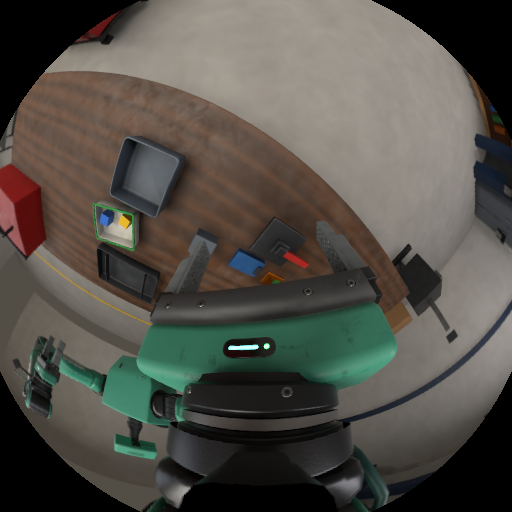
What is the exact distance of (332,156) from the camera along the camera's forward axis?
999mm

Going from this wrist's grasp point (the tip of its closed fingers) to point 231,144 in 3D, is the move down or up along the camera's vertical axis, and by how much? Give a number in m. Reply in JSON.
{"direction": "up", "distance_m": 0.191}

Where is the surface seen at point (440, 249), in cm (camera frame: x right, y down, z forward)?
(331.1, -11.7, 172.5)

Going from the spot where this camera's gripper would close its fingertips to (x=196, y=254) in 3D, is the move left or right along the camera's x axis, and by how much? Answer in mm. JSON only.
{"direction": "left", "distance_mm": 58}

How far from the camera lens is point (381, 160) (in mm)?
987

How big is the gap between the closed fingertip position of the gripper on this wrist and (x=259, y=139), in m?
0.224

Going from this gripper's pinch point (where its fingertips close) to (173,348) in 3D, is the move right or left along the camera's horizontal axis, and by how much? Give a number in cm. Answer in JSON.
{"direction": "left", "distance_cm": 3.8}

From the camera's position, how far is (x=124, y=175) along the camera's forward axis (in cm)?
25.8

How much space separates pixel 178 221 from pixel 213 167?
0.146m

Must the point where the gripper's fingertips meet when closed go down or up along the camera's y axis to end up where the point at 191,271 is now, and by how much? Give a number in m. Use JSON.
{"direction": "down", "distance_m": 0.029}

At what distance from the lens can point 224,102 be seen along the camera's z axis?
0.743 m

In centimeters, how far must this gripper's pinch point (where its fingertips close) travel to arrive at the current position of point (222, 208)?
21.3

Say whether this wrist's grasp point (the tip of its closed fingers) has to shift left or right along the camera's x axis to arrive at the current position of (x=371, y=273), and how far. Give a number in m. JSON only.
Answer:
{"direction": "right", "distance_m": 0.063}

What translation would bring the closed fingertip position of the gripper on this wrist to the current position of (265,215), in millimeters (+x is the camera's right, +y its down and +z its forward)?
(16, -72, 199)

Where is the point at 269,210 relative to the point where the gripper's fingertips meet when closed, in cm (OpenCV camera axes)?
(2.5, -8.2, 19.2)

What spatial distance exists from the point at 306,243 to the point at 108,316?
3421mm

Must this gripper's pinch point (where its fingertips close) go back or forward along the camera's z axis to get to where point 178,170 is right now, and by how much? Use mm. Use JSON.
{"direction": "forward", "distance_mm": 93}

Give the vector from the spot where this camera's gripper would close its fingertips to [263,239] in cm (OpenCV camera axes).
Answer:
(1.2, -2.1, 21.5)

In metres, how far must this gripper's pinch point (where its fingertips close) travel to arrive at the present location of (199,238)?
0.221

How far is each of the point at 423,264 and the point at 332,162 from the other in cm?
154.1
